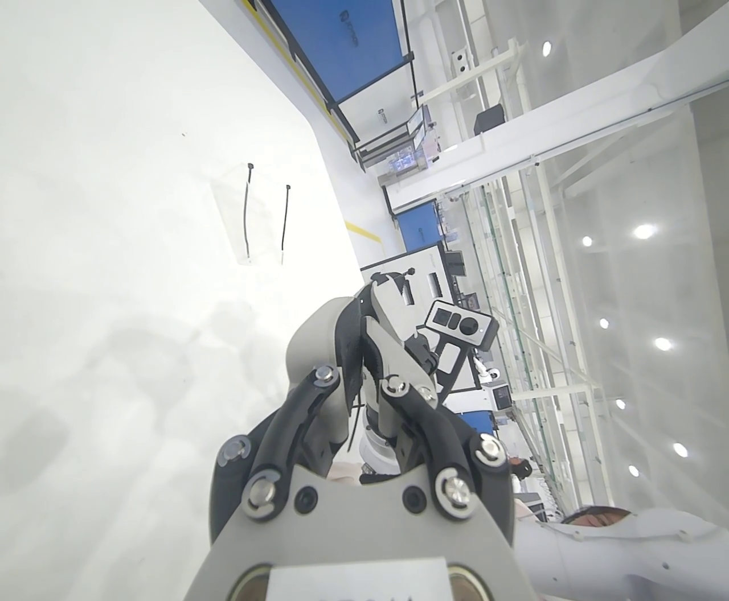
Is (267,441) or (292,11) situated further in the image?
(292,11)

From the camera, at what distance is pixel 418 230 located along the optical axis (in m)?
3.112

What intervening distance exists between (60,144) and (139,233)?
0.057 metres

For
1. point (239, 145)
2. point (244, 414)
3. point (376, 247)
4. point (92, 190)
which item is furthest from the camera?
point (376, 247)

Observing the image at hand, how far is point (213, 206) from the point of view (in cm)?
25.3

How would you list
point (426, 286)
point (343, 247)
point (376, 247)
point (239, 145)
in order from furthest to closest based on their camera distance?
point (376, 247) → point (426, 286) → point (343, 247) → point (239, 145)

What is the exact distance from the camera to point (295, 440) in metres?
0.072

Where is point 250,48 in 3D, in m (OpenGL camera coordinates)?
(-0.519, 1.243, -1.219)

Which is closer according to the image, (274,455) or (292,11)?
(274,455)

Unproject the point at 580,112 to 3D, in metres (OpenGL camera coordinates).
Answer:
(2.074, 1.837, -2.381)

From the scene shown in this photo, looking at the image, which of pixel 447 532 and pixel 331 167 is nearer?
pixel 447 532

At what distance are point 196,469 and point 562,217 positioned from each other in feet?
15.437

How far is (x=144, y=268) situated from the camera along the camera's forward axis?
0.181 meters

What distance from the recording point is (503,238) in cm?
393.6

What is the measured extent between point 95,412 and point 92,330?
0.046 m

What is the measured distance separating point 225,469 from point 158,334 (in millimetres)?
157

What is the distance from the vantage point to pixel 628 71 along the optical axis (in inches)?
88.49

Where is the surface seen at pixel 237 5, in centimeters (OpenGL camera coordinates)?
(-57.7, 142.9, -120.4)

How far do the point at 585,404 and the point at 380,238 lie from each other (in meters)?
4.187

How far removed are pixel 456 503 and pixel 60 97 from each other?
0.289m

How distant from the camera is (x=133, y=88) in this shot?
20.4cm

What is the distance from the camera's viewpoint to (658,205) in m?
2.723

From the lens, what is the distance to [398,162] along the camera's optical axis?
275.9cm
